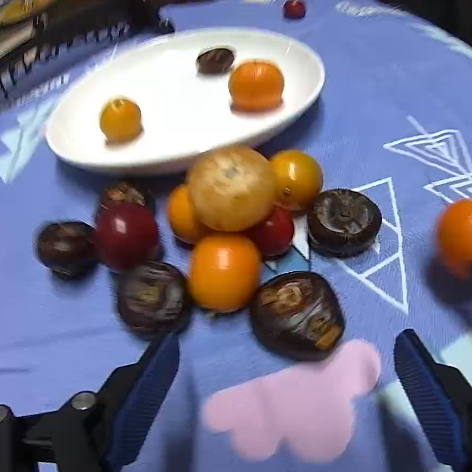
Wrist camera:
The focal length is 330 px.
Which is further into the scene, the orange fruit located at (x=225, y=262) or the white plate? white plate
How wide is the orange fruit located at (x=225, y=262), so I know how far to open the claw, in mm? Number only. 34
From where this photo was taken, how far away is the blue cloth located at (x=416, y=122), in mm? Number only. 263
For the log: distance between the orange fruit located at (x=225, y=262) and the blue cloth located at (x=416, y=122), in mm? Number only. 220
